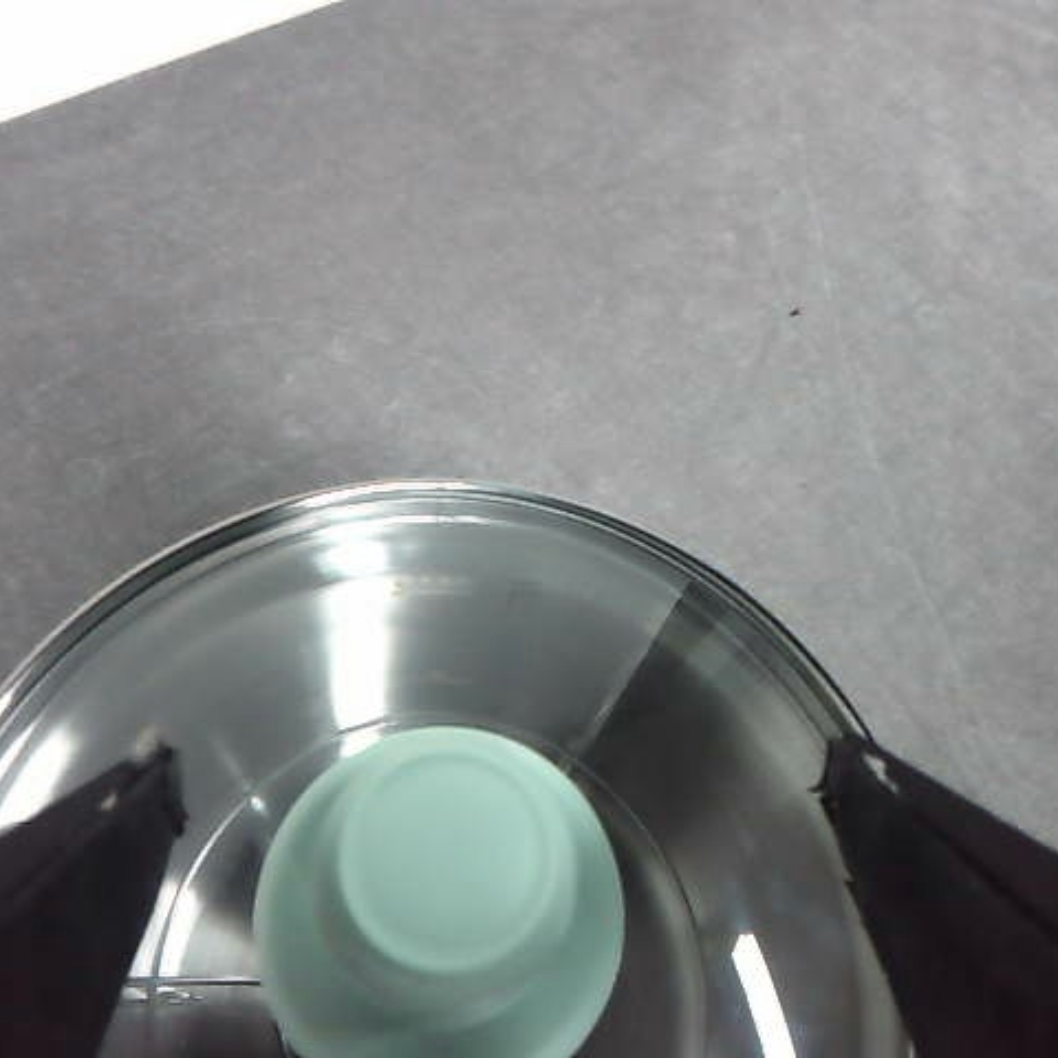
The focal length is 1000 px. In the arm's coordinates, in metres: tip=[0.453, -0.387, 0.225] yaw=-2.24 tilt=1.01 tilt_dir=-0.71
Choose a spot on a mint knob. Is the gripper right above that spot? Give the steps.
Mint knob: at (439, 880)
Going straight down, the gripper lands at: (513, 774)
Error right in the picture ≈ -0.009 m
Error up in the picture ≈ -0.012 m
Picture right, in the arm's axes = (cos(yaw), sin(yaw)) = (cos(-2.24), sin(-2.24)) = (-0.620, -0.784)
Picture up, in the arm's axes = (-sin(yaw), cos(yaw)) = (0.784, -0.620)
Move = error right × picture right + error up × picture up = -0.009 × (-0.620, -0.784) + (-0.012) × (0.784, -0.620) = (-0.004, 0.014) m
Goal = tip + move = (0.453, -0.387) + (-0.004, 0.014) = (0.449, -0.373) m
Length of the move = √((-0.004)² + 0.014²) = 0.015 m
Lined up (within 0.02 m)? 0.015 < 0.02, so yes
